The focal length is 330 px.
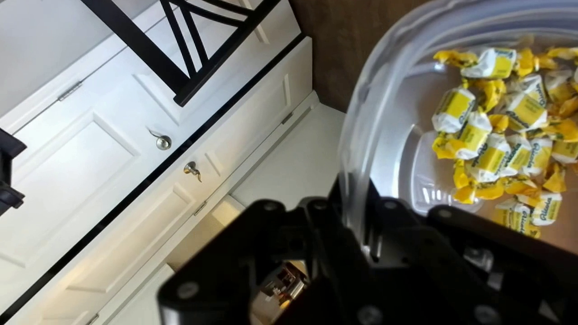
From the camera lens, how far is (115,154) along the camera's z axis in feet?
4.314

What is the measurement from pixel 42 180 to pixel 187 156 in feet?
1.733

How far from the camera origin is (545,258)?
96mm

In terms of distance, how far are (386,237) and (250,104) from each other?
1574 mm

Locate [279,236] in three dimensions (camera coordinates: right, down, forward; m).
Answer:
(-0.004, 0.027, 0.122)

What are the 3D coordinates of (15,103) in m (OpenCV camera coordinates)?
(-0.861, -0.189, 1.037)

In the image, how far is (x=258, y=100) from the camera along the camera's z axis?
1675 millimetres

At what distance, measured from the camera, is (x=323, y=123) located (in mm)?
2079

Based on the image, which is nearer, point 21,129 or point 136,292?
point 21,129

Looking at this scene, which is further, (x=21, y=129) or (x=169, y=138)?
(x=169, y=138)

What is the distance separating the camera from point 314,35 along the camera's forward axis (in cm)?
170.0

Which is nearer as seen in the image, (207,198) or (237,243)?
(237,243)

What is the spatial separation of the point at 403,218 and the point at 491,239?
0.089 ft

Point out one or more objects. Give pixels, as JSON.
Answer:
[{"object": "candy", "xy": [492, 153]}, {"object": "clear plastic container", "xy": [368, 104]}]

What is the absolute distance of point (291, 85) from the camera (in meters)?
1.850

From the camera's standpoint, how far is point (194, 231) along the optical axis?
1.853 meters

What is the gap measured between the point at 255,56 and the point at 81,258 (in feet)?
3.782

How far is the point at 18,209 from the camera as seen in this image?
1.156 meters
